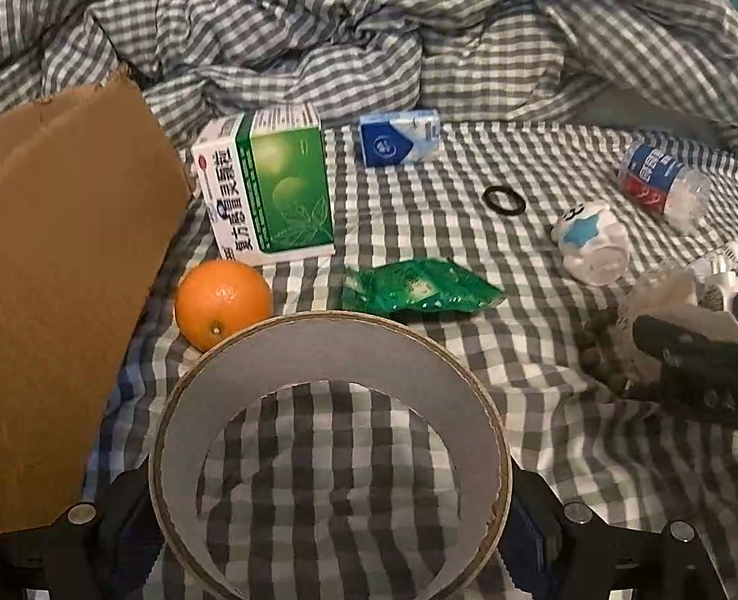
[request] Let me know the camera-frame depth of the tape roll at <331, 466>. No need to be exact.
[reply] 0.17 m
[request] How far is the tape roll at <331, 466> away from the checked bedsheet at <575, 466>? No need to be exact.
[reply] 0.12 m
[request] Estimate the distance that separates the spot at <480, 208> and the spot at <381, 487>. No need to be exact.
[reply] 0.24 m
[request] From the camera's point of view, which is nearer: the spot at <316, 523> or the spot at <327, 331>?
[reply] The spot at <327, 331>
